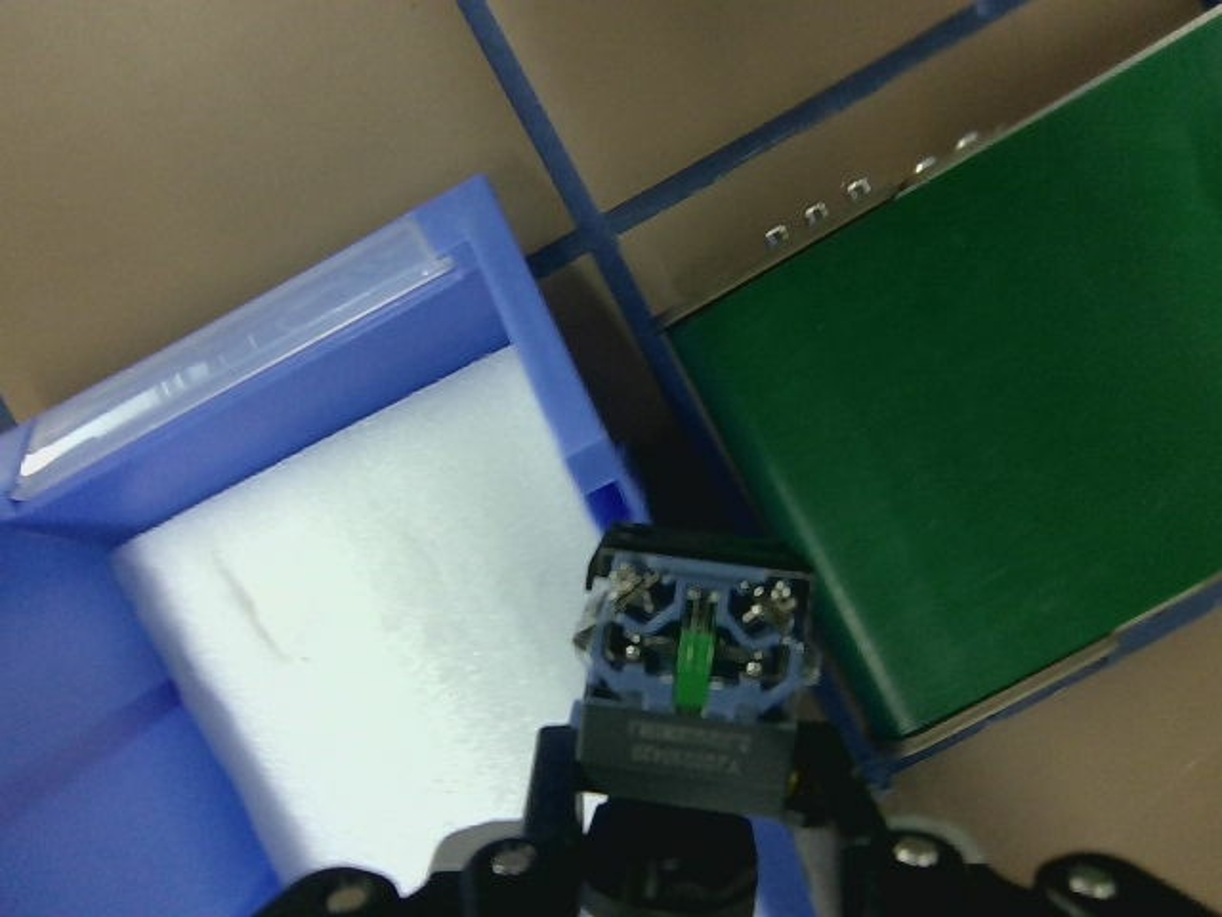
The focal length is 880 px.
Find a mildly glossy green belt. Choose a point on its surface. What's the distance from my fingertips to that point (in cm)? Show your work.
Where the fingertips would meet: pixel (684, 779), depth ≈ 16.0 cm
Mildly glossy green belt: pixel (961, 400), depth ≈ 26.8 cm
Ahead = object depth - fingertip depth = 26.8 - 16.0 = 10.8 cm
Right of the fingertips ≈ 9.2 cm
Down from the fingertips ≈ -7.6 cm
Total distance = sqrt(ahead^2 + right^2 + down^2) = sqrt(10.8^2 + 9.2^2 + (-7.6)^2) = 16.1 cm
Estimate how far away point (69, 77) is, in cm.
32.5
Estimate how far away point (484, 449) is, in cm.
31.5
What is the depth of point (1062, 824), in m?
0.35
